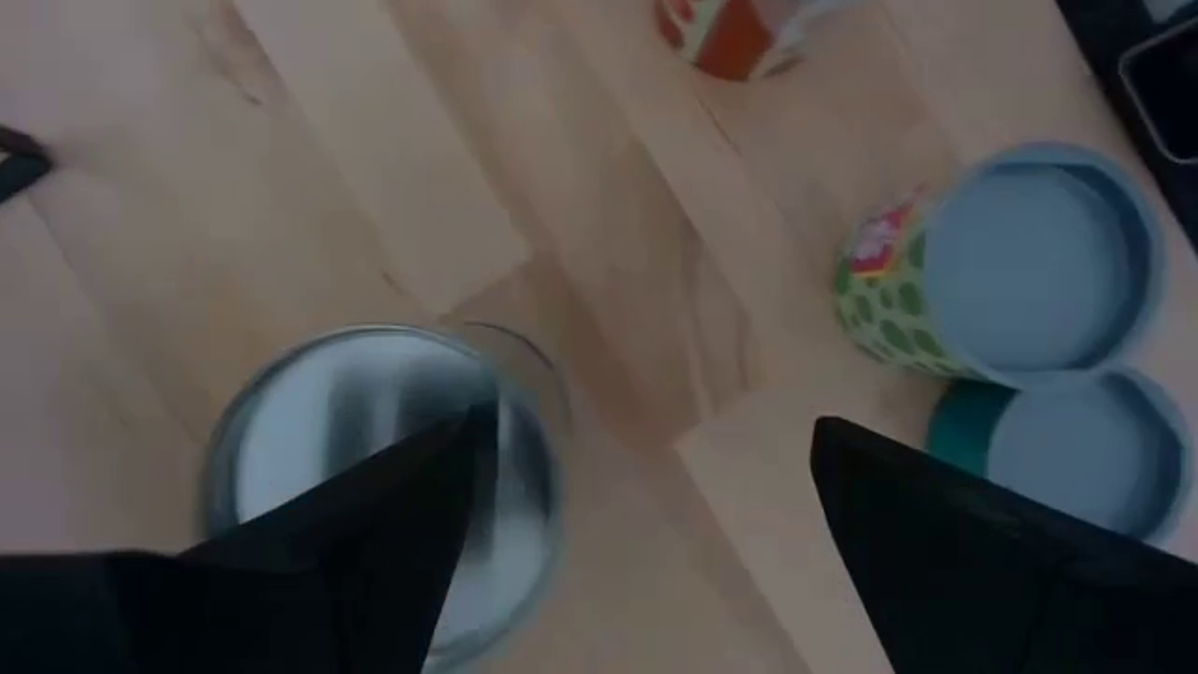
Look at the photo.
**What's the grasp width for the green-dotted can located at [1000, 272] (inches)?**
about 2.2 in

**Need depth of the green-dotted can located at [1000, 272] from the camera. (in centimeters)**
about 16.0 cm

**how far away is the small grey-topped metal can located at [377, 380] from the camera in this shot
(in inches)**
about 4.3 in

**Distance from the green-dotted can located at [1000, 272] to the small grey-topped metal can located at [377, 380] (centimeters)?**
about 15.7 cm

